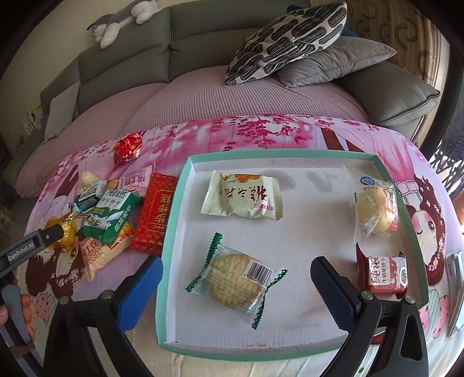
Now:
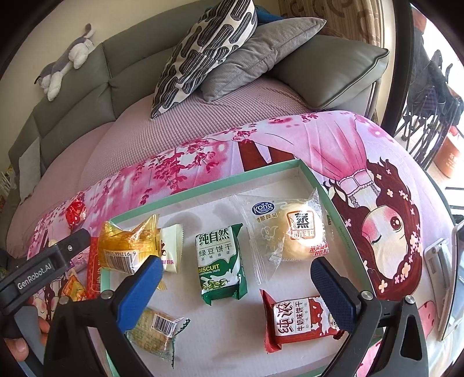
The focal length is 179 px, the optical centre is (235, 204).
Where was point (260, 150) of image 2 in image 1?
[340, 140]
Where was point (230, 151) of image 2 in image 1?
[315, 133]
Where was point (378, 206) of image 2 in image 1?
[420, 209]
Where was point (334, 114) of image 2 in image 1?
[390, 132]
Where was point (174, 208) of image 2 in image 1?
[268, 163]
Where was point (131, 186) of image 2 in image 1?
[208, 135]
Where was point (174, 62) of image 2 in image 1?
[262, 41]
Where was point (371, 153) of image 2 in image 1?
[417, 170]
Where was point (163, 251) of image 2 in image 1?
[264, 196]
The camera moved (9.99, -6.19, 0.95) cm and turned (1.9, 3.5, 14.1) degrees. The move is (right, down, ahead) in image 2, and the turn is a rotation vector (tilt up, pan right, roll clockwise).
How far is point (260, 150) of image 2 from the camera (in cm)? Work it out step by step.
In image 1: (340, 140)
Lens distortion: too large to triangulate
Estimated depth ≈ 27.3 cm
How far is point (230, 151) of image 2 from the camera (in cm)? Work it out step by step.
In image 1: (315, 133)
Lens distortion: too large to triangulate
Estimated depth ≈ 28.3 cm
